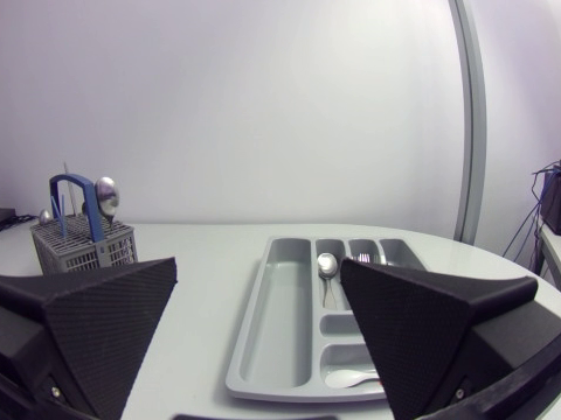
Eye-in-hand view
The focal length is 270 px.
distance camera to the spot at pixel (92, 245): 0.311 meters
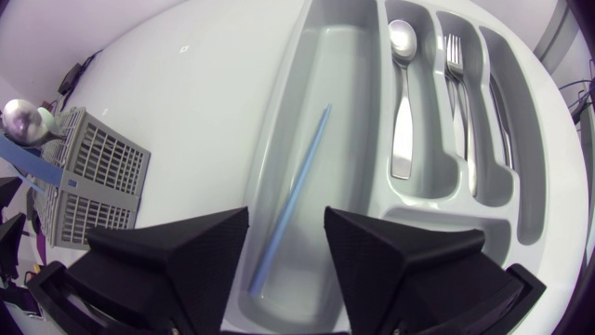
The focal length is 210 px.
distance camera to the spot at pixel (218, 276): 0.077 meters
